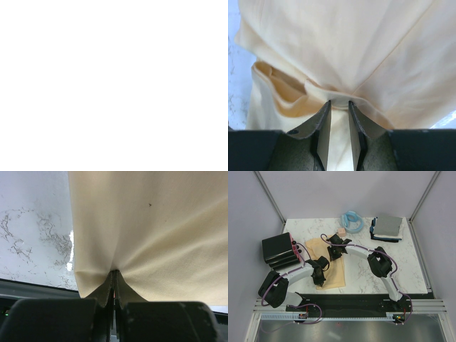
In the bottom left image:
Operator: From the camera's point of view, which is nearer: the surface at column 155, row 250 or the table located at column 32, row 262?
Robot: It's the surface at column 155, row 250.
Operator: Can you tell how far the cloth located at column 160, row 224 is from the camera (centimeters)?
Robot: 10.3 cm, roughly.
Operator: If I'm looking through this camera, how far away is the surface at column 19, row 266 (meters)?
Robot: The camera is 0.148 m from the surface at column 19, row 266.
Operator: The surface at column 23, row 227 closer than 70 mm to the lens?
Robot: no
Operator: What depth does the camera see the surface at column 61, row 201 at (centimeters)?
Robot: It's about 9.7 cm away.
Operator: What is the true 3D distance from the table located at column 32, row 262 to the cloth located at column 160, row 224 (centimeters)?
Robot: It comes to 12.9 cm.
